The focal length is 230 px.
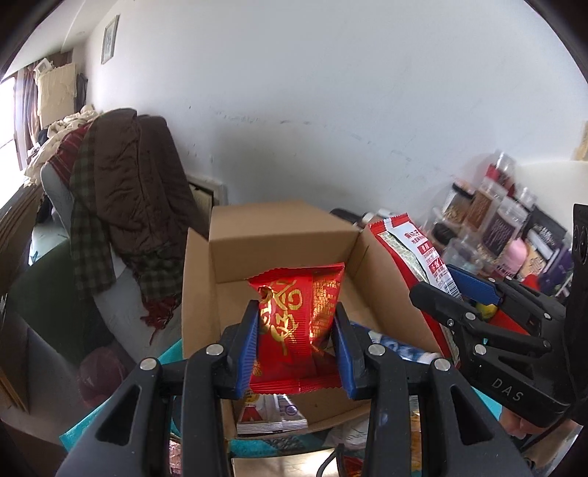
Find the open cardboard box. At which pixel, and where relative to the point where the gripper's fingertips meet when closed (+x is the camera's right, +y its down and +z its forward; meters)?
(279,235), offset (-0.017, -0.052, 0.174)

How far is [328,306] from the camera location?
102 mm

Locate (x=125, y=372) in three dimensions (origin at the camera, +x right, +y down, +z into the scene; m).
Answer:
(-0.576, 0.430, 0.525)

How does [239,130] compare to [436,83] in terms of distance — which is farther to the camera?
[239,130]

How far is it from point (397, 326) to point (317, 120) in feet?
1.611

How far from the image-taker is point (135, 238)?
54.4 centimetres

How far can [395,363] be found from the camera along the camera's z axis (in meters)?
0.067

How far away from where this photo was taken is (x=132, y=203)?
509 mm

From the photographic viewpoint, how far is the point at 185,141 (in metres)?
0.762

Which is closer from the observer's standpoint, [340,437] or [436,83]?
[340,437]

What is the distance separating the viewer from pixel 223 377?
0.066m

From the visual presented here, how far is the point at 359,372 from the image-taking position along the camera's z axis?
6.8 centimetres

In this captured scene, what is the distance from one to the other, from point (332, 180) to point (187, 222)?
0.495m

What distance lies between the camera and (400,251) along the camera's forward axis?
13.9cm

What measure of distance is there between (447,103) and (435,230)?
0.285m

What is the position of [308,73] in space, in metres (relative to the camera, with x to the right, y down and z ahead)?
(0.041, -0.433, 0.434)

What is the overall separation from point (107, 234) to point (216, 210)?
1.164 ft

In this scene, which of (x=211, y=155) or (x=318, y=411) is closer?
(x=318, y=411)
